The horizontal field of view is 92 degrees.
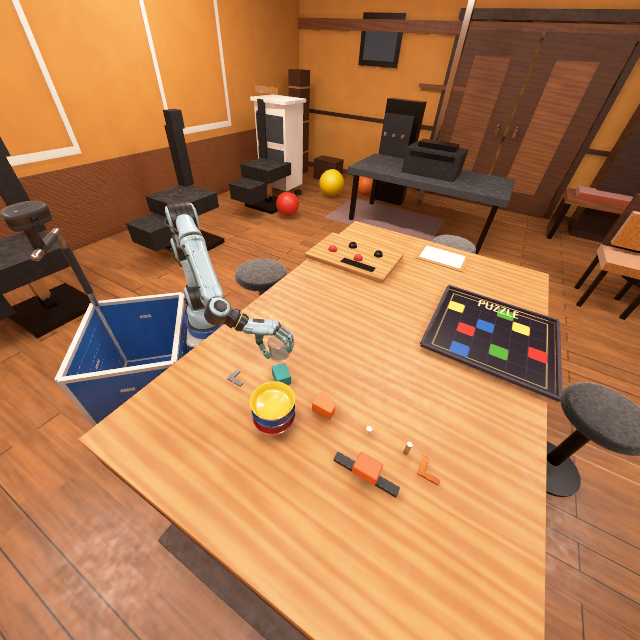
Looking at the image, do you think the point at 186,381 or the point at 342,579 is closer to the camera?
the point at 342,579

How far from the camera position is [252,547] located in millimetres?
835

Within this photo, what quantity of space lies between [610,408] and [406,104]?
13.916ft

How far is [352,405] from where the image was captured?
1.19 metres

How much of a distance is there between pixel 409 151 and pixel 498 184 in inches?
44.33

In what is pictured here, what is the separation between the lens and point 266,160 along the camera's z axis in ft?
14.35

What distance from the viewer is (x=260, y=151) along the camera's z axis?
440.7cm

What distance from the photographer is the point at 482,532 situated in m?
0.89

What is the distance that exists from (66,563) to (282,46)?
6523 millimetres

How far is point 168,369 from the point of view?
127.4 centimetres

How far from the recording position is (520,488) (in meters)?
0.99

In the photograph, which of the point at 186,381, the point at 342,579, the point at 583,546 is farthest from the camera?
the point at 583,546

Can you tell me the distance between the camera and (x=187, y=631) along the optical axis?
4.060 ft

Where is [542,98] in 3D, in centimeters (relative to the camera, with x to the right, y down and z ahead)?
(293.0, -291.7, 405.3)

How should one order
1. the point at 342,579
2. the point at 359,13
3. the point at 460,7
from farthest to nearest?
the point at 359,13, the point at 460,7, the point at 342,579

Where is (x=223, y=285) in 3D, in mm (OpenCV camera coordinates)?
(-951, -340, 3033)

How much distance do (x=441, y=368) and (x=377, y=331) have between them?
33.7 centimetres

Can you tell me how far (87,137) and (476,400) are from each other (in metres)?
4.17

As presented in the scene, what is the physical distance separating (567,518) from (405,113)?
4622mm

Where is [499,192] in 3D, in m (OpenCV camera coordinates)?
(2.000, -1.421, 3.430)

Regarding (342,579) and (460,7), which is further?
(460,7)

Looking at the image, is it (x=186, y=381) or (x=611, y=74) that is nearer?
(x=186, y=381)

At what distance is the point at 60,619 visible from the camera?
1.25m
